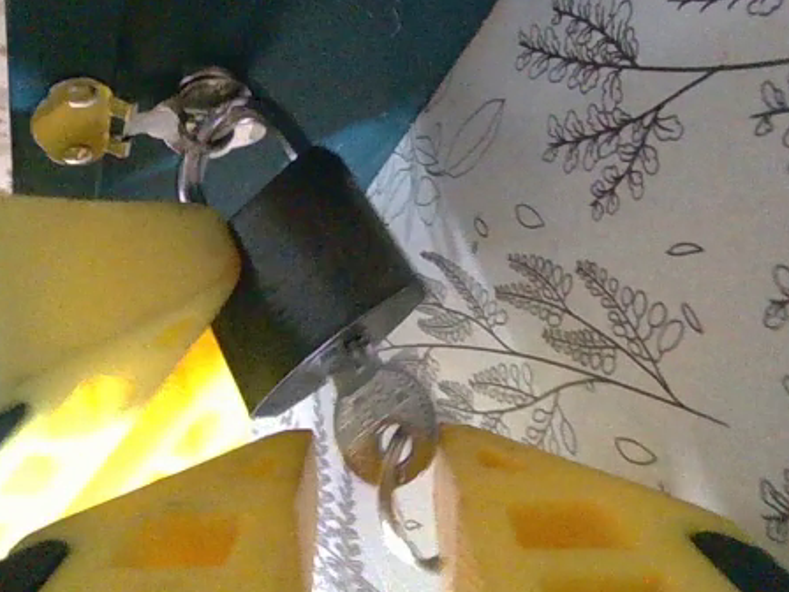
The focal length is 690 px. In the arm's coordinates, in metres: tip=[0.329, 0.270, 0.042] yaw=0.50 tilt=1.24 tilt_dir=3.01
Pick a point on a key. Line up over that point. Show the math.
Key: pixel (383, 420)
Going straight down, the gripper lands at: (405, 460)
Error right in the picture ≈ -0.004 m
Error up in the picture ≈ 0.005 m
Picture right, in the arm's axes = (cos(yaw), sin(yaw)) = (cos(0.50), sin(0.50)) = (0.878, 0.479)
Picture up, in the arm's axes = (-sin(yaw), cos(yaw)) = (-0.479, 0.878)
Move = error right × picture right + error up × picture up = -0.004 × (0.878, 0.479) + 0.005 × (-0.479, 0.878) = (-0.006, 0.002) m
Goal = tip + move = (0.329, 0.270) + (-0.006, 0.002) = (0.323, 0.272) m
Distance to move = √((-0.006)² + 0.002²) = 0.006 m
Lined up before moving (within 0.02 m)? 0.006 < 0.02, so yes
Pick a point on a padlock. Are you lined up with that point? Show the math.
Padlock: pixel (312, 282)
Going straight down, the gripper lands at: (405, 460)
Error right in the picture ≈ -0.004 m
Error up in the picture ≈ 0.025 m
Picture right, in the arm's axes = (cos(yaw), sin(yaw)) = (cos(0.50), sin(0.50)) = (0.878, 0.479)
Picture up, in the arm's axes = (-sin(yaw), cos(yaw)) = (-0.479, 0.878)
Move = error right × picture right + error up × picture up = -0.004 × (0.878, 0.479) + 0.025 × (-0.479, 0.878) = (-0.015, 0.020) m
Goal = tip + move = (0.329, 0.270) + (-0.015, 0.020) = (0.314, 0.290) m
Distance to move = √((-0.015)² + 0.020²) = 0.025 m
Lined up (within 0.02 m)? 0.025 ≥ 0.02, so no
